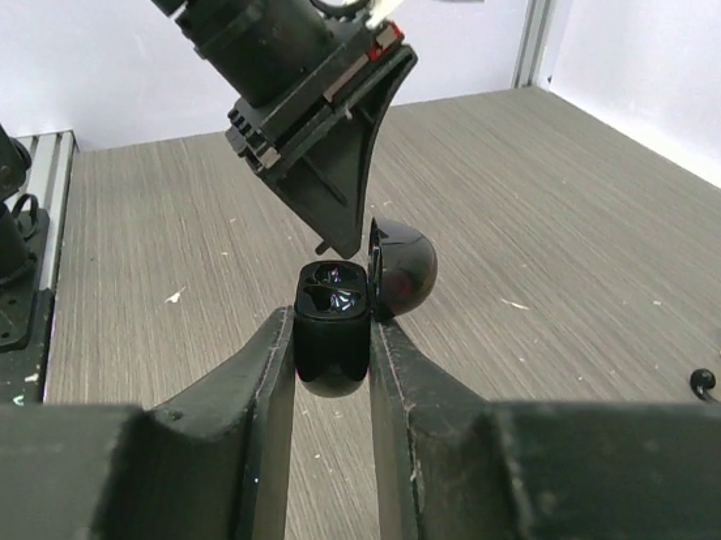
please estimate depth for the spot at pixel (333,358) 133 millimeters
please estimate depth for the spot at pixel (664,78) 665 millimeters
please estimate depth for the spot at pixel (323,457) 329 millimeters
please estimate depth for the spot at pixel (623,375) 386 millimeters
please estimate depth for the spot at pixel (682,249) 505 millimeters
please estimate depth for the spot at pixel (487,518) 44 millimeters
